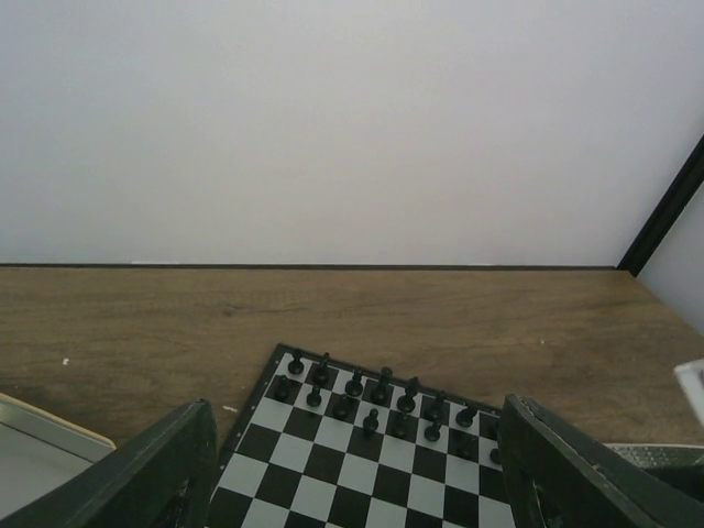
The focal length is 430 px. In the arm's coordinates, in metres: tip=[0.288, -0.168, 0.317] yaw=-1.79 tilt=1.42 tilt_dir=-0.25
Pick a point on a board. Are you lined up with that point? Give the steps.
Board: at (301, 468)
Where the gripper would land, going straight down: below the picture
Offset right in the picture ~ 0.001 m
Offset up in the picture ~ 0.157 m
Picture right, in the arm's axes = (cos(yaw), sin(yaw)) = (cos(-1.79), sin(-1.79)) = (-0.217, -0.976)
Picture up, in the arm's axes = (-sin(yaw), cos(yaw)) = (0.976, -0.217)
Move = offset right * picture right + offset up * picture up = 0.001 * (-0.217, -0.976) + 0.157 * (0.976, -0.217) = (0.153, -0.035) m
New position = tip + move = (0.288, -0.168) + (0.153, -0.035) = (0.441, -0.203) m
Distance to move = sqrt(0.153**2 + (-0.035)**2) = 0.157 m
Lined up (within 0.02 m)? 0.157 >= 0.02, so no
